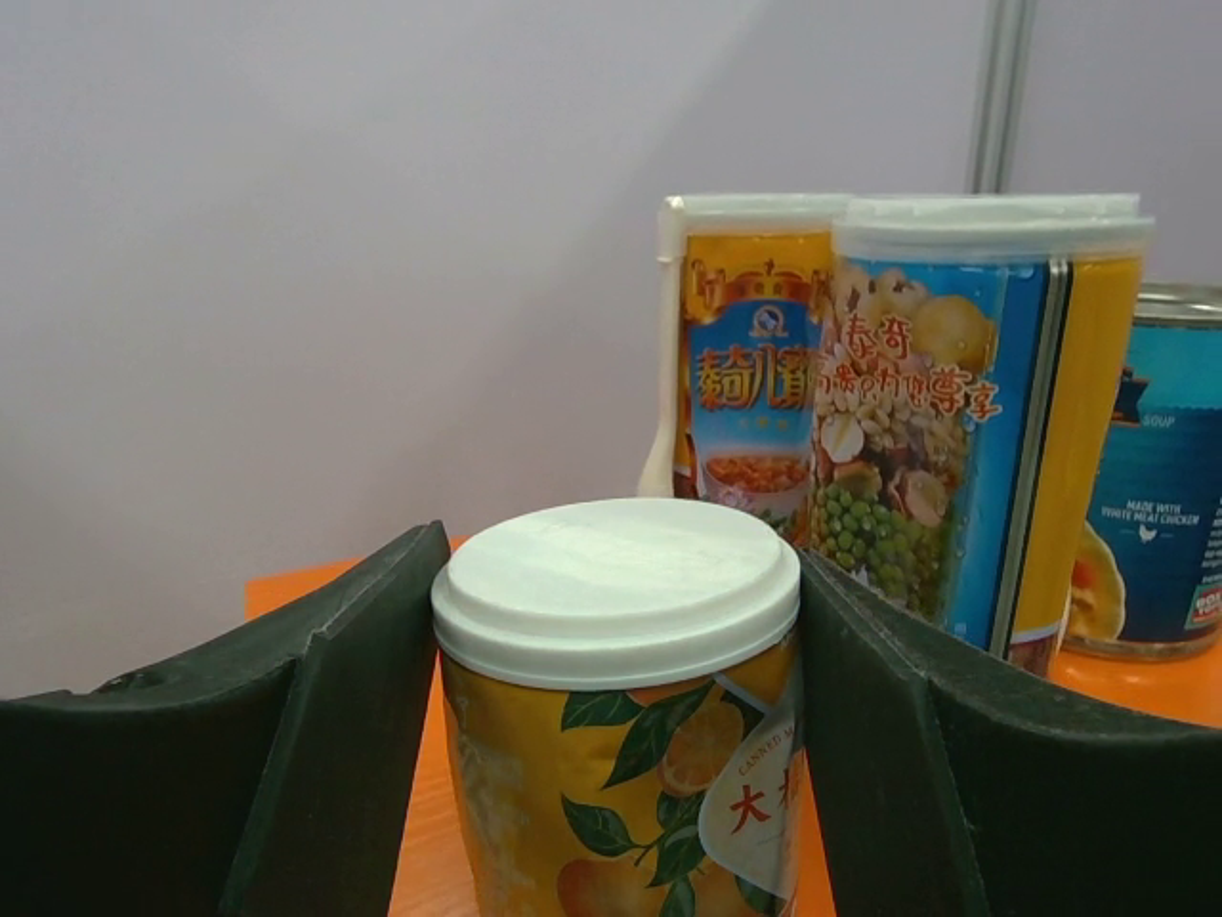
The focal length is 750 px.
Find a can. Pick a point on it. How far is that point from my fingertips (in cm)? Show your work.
Where the fingertips would meet: at (618, 558), depth ~ 14.9 cm
Can: at (1148, 568), depth ~ 22.9 cm
Forward = object depth - fingertip depth = 22.9 - 14.9 = 8.0 cm
Right of the fingertips ~ 16.4 cm
Down from the fingertips ~ 1.4 cm
Straight-line distance = sqrt(forward**2 + right**2 + down**2) = sqrt(8.0**2 + 16.4**2 + 1.4**2) = 18.3 cm
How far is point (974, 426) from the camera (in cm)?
15.3
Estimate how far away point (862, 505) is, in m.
0.181
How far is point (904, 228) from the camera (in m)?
0.151
